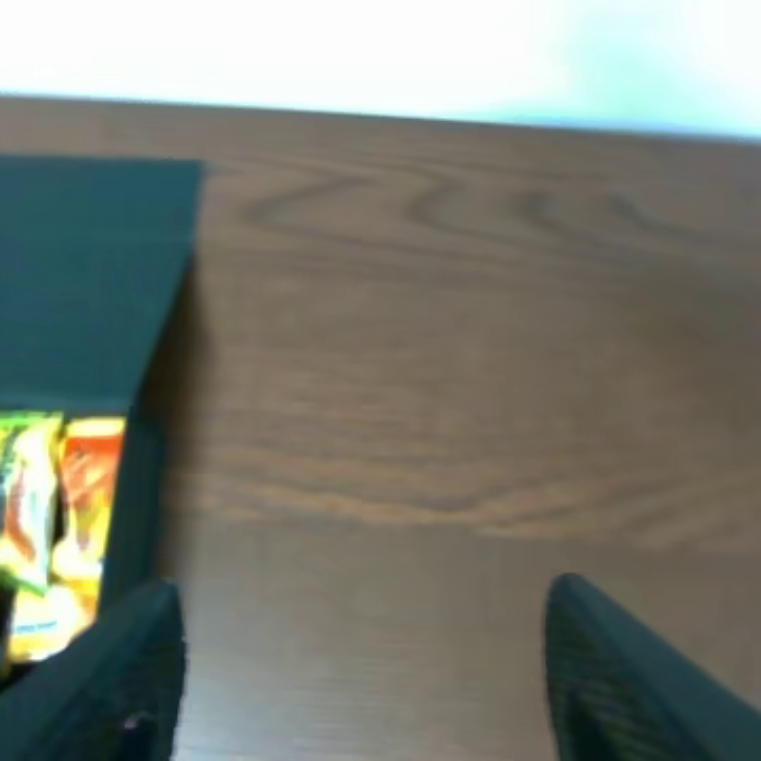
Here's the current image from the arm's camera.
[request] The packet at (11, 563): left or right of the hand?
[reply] left
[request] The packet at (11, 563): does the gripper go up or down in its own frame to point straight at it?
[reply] down
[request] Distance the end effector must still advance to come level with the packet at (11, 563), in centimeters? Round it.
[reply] 28
